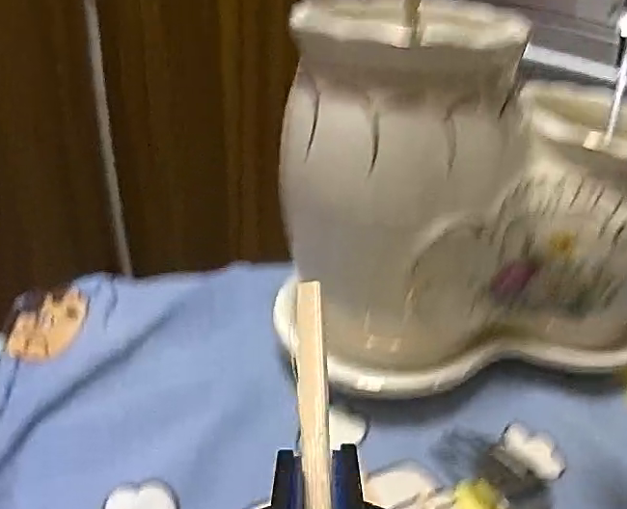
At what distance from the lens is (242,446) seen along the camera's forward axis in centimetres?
22.2

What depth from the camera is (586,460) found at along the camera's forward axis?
215mm

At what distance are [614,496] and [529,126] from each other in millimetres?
147

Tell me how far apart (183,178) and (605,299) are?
0.645 metres

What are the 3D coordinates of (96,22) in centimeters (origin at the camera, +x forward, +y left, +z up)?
(75.9, 30.3, 33.5)

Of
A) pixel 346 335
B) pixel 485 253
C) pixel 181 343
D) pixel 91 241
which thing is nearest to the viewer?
pixel 485 253

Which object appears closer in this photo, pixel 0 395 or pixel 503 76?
pixel 503 76

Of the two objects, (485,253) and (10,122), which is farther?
(10,122)

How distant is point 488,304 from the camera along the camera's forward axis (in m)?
0.224

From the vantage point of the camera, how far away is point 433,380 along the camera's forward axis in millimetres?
227

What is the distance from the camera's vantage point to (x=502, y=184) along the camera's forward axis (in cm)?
19.3

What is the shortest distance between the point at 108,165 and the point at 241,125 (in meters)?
0.304

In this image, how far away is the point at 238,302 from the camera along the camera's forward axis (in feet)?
0.966

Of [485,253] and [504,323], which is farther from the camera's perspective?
[504,323]

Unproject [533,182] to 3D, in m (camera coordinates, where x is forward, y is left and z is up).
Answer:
(0.205, -0.079, 0.027)

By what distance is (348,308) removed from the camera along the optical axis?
0.734 ft

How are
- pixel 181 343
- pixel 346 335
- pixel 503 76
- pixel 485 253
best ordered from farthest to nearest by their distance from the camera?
pixel 181 343
pixel 346 335
pixel 485 253
pixel 503 76

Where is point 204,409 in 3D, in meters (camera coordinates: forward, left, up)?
(0.236, 0.045, -0.063)

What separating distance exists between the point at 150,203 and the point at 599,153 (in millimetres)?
744

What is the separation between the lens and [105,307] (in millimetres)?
287

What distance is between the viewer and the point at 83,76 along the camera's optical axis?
78.8cm

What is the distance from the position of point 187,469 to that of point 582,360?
0.170 m

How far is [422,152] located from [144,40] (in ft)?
2.108
